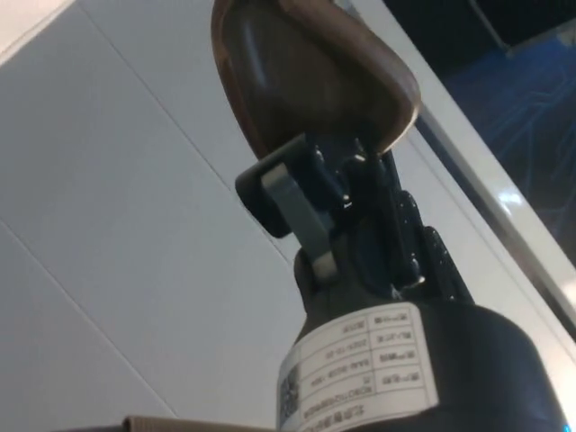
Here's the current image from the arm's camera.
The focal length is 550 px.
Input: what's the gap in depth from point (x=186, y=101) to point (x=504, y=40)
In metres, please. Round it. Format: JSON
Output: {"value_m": 1.4}
